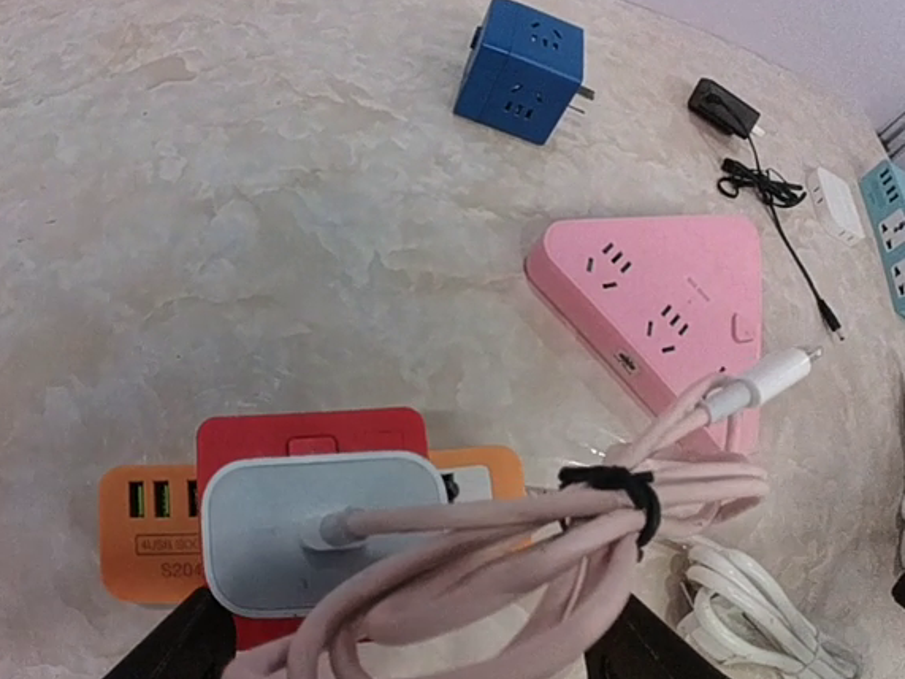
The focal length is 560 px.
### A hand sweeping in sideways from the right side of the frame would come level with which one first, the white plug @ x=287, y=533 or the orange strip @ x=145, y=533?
the white plug

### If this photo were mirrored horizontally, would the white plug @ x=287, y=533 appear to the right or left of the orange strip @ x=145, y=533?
left

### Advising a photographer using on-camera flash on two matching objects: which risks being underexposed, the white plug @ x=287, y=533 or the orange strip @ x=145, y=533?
the orange strip

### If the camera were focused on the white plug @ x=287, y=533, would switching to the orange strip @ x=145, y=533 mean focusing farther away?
yes

